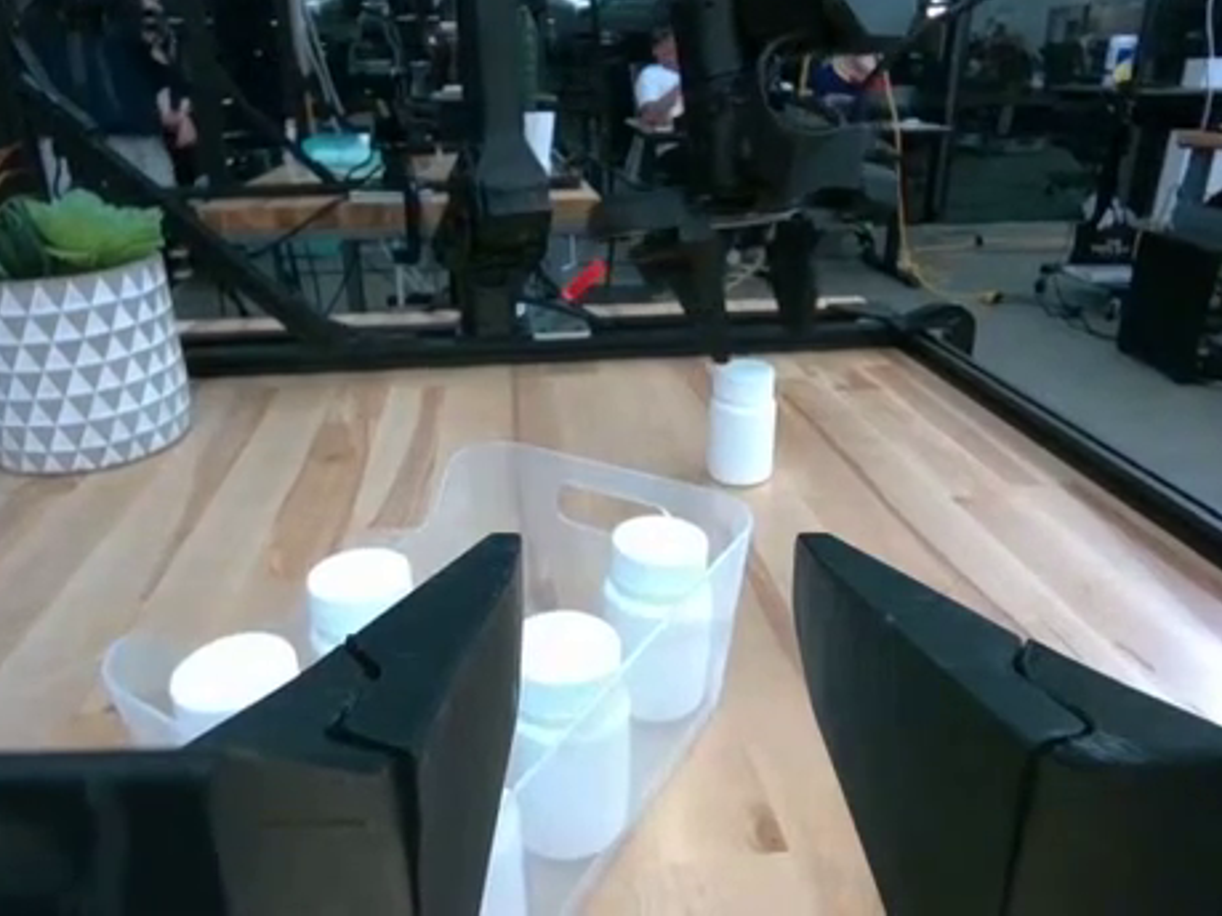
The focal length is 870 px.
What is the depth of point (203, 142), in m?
1.884
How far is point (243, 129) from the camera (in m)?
2.010
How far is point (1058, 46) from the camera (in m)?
4.019
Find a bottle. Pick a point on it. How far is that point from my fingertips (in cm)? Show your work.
Where the fingertips would meet: pixel (679, 586), depth ≈ 10.9 cm
Bottle: pixel (573, 706), depth ≈ 25.1 cm
Forward = object depth - fingertip depth = 25.1 - 10.9 = 14.2 cm
Right of the fingertips ≈ -1.7 cm
Down from the fingertips ≈ 5.9 cm
Straight-line distance = √(forward² + right² + down²) = √(14.2² + (-1.7)² + 5.9²) = 15.5 cm
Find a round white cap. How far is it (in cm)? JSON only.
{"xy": [661, 547], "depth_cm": 31.7}
